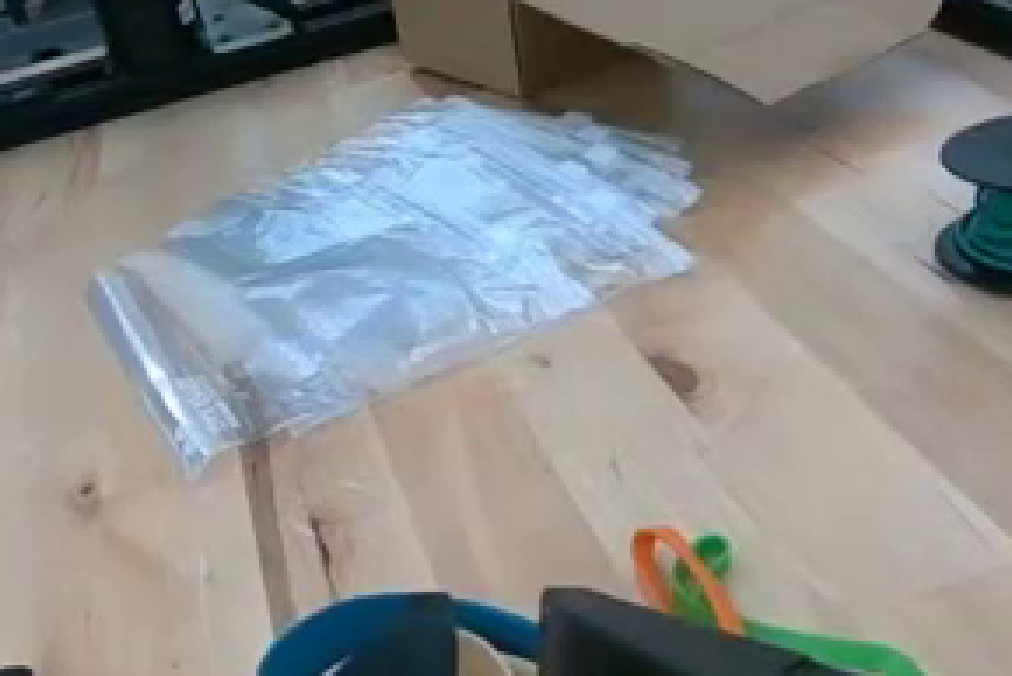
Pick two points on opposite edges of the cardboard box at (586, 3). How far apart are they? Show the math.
Physical span ≈ 26.2 cm
Edge pixels: (393, 3), (940, 3)
Span in pixels = 940 - 393 = 547 px
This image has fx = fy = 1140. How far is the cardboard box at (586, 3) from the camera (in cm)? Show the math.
Distance from the camera = focal length × physical span / span in pixels = 1140 × 26.2 / 547 = 54.6 cm
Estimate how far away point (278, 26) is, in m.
0.70
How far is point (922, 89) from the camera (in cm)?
48.0
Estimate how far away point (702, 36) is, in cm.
48.3
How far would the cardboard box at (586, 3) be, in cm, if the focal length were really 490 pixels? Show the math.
Distance from the camera = focal length × physical span / span in pixels = 490 × 26.2 / 547 = 23.5 cm
